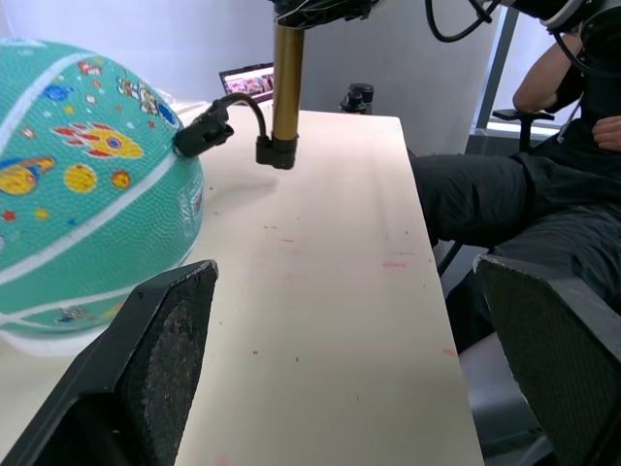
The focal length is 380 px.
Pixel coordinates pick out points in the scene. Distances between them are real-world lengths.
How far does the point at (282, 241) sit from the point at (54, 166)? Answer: approx 20.4 centimeters
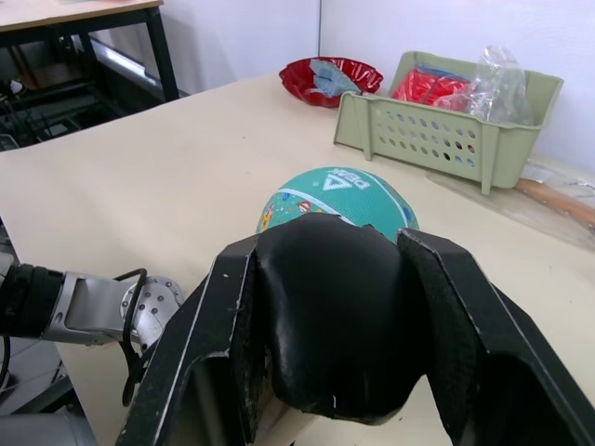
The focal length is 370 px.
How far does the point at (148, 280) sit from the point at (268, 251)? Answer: approx 30.4 centimeters
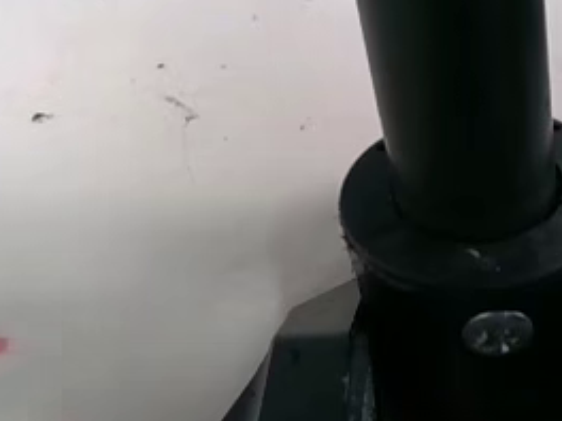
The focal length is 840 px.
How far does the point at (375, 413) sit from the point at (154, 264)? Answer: approx 4.3 centimeters
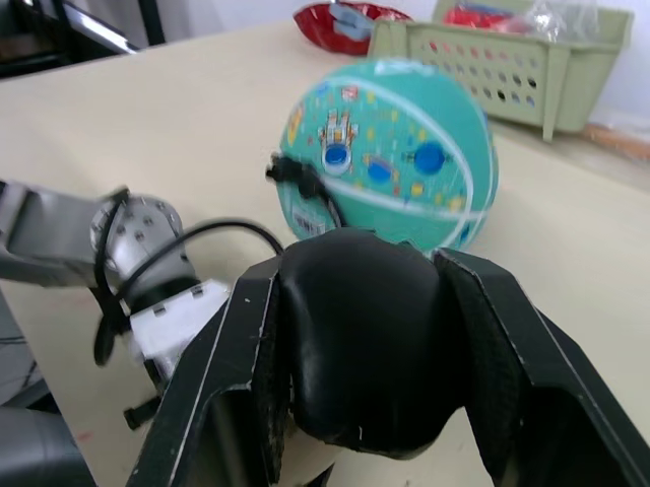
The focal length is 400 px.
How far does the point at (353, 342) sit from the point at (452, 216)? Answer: approx 22.1 centimeters
